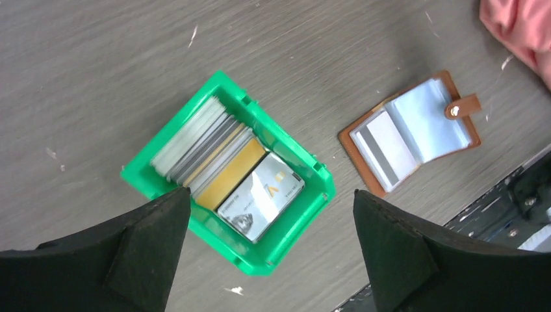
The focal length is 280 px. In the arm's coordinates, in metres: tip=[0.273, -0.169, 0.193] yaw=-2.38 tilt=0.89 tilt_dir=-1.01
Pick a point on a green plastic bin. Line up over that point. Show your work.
Green plastic bin: at (240, 247)
Spot straight below the gripper: (237, 173)
Gap right in the picture ≈ -0.001 m
Gap up in the picture ≈ -0.069 m
Picture right, in the arm's axes = (cos(yaw), sin(yaw)) = (cos(-2.38), sin(-2.38)) = (-0.724, -0.690)
Picture up, in the arm's axes = (-sin(yaw), cos(yaw)) = (0.690, -0.724)
Move = gap right · picture right + gap up · picture up = -0.001 · (-0.724, -0.690) + (-0.069) · (0.690, -0.724) = (-0.047, 0.051) m
New position = tip + move = (0.273, -0.169) + (-0.047, 0.051) = (0.226, -0.118) m
Distance to move = √((-0.047)² + 0.051²) = 0.069 m
Already lined up (within 0.02 m)? 0.069 ≥ 0.02, so no
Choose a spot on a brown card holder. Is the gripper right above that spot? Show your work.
Brown card holder: at (464, 106)
Spot straight below the gripper: (237, 173)
Gap right in the picture ≈ 0.255 m
Gap up in the picture ≈ 0.076 m
Picture right, in the arm's axes = (cos(yaw), sin(yaw)) = (cos(-2.38), sin(-2.38)) = (-0.724, -0.690)
Picture up, in the arm's axes = (-sin(yaw), cos(yaw)) = (0.690, -0.724)
Move = gap right · picture right + gap up · picture up = 0.255 · (-0.724, -0.690) + 0.076 · (0.690, -0.724) = (-0.132, -0.231) m
New position = tip + move = (0.273, -0.169) + (-0.132, -0.231) = (0.141, -0.400) m
Distance to move = √((-0.132)² + (-0.231)²) = 0.266 m
Lined up (within 0.02 m)? 0.266 ≥ 0.02, so no
